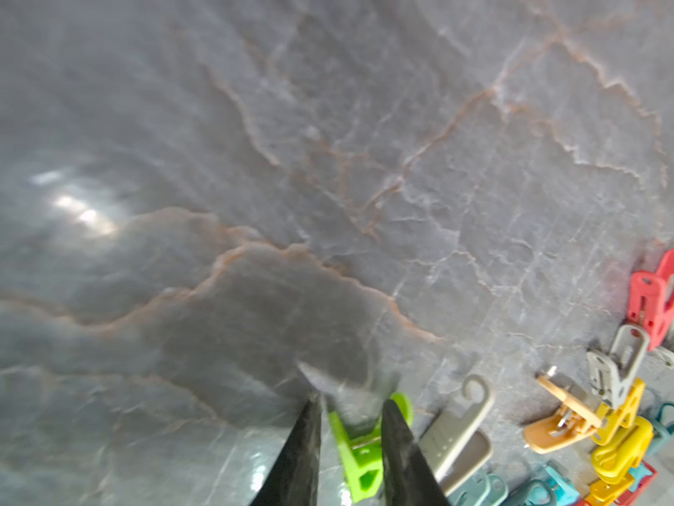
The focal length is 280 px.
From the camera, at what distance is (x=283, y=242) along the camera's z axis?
0.064m

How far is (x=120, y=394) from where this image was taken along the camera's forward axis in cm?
6.5

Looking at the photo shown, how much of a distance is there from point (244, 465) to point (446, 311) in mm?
75

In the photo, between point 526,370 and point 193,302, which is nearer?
point 193,302

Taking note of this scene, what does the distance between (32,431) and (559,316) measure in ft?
0.552

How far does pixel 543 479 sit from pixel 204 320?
0.248 m

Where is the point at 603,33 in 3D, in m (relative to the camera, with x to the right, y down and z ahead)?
(0.069, -0.053, 0.071)

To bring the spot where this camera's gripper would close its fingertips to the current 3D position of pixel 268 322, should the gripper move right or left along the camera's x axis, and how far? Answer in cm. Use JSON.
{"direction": "left", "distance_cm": 1.9}

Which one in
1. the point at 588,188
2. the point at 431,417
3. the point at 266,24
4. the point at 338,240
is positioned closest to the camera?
the point at 266,24

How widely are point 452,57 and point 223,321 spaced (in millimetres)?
75

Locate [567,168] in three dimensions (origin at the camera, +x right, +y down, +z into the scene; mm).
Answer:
(71, -24, 85)

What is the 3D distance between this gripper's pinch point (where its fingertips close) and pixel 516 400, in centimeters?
9.3

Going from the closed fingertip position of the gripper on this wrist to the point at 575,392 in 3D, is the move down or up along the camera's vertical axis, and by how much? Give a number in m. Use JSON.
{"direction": "down", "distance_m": 0.022}

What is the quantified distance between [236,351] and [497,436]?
5.68 inches

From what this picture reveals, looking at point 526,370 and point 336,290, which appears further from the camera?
point 526,370

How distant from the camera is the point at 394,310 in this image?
3.26 inches

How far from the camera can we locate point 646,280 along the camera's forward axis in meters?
0.129

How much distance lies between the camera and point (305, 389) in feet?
0.266

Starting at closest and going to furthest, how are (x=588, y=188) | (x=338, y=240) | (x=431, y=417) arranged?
(x=338, y=240), (x=588, y=188), (x=431, y=417)

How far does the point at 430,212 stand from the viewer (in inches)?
2.93

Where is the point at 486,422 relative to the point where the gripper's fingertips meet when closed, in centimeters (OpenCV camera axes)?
(6.9, 2.6, 3.7)

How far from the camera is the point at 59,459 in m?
0.067

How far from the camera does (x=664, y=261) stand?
13.1 centimetres

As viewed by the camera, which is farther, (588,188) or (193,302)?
(588,188)

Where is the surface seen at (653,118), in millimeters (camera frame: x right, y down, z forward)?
(103, -41, 89)

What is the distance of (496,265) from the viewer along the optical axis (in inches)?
3.58

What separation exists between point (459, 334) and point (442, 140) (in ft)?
0.206
